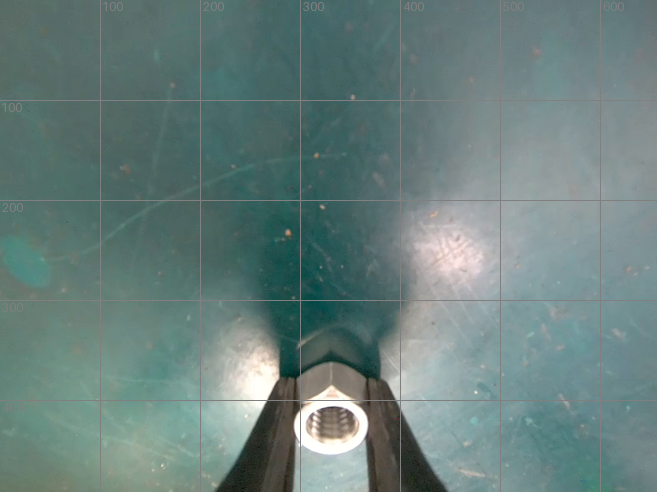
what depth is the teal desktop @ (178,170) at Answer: Maybe 0.071 m.
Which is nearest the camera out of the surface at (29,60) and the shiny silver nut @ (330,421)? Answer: Closer: the surface at (29,60)
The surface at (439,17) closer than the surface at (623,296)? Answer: yes
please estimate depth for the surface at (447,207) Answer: About 0.079 m.
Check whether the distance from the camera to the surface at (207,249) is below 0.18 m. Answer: yes
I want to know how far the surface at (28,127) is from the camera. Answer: I'd say 0.065 m.
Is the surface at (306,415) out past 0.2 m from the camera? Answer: no
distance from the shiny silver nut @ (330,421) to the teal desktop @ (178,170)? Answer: Around 0.087 m.
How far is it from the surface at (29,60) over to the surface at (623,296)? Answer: It comes to 0.176 m.
